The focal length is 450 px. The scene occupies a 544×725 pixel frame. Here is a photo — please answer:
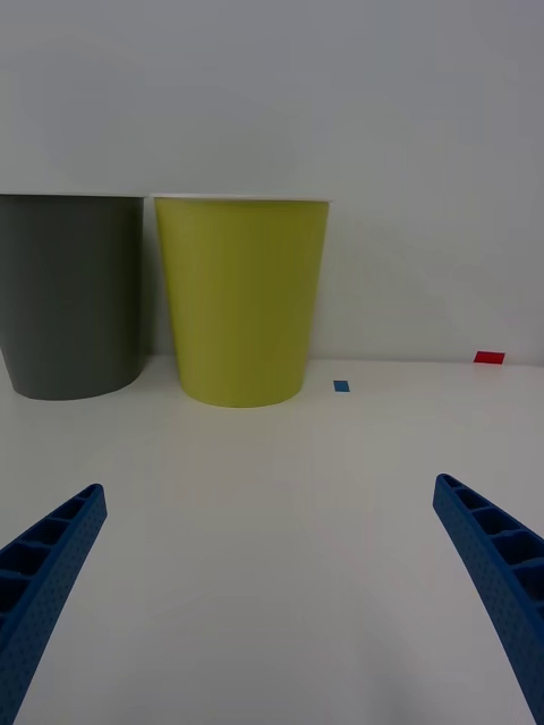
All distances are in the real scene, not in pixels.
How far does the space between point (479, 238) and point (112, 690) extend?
0.64 metres

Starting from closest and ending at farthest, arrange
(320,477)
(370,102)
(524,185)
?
(320,477) < (370,102) < (524,185)

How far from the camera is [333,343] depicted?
2.236ft

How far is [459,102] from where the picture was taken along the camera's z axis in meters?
0.55

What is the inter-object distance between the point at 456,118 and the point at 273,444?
1.553 feet

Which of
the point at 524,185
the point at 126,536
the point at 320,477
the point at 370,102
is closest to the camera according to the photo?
the point at 126,536

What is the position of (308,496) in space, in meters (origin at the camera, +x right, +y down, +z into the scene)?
(0.031, 0.109, 0.363)

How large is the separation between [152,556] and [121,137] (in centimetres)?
51.6

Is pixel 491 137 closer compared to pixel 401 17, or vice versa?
pixel 401 17

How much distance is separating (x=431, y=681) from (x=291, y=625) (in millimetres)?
75

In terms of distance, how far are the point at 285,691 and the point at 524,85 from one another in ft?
2.23

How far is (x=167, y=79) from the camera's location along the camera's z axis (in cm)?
54.5

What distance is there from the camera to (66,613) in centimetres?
25.3

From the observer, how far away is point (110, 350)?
52.5cm

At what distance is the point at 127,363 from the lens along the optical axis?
0.56 m

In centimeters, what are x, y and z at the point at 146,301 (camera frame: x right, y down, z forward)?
(-18.1, -9.0, 65.0)

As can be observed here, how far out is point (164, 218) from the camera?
453 millimetres

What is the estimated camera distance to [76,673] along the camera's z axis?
0.22 m

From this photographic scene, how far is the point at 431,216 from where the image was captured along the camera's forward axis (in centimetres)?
60.9

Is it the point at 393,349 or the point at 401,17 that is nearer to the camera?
the point at 401,17

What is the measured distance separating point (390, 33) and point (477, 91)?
0.426ft

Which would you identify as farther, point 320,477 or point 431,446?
point 431,446

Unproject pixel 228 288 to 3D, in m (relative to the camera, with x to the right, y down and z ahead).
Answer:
(-0.043, -0.076, 0.452)
